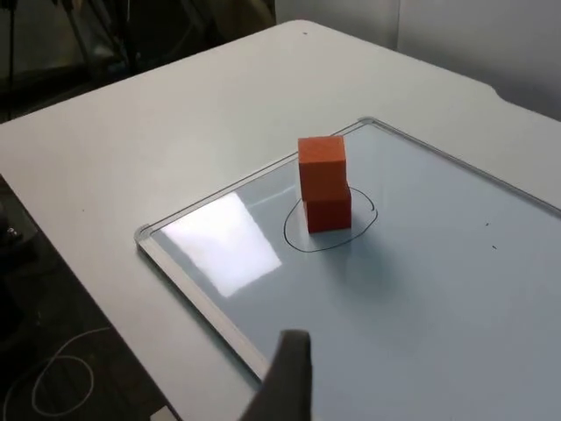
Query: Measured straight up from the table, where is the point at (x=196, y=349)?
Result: 0.0 centimeters.
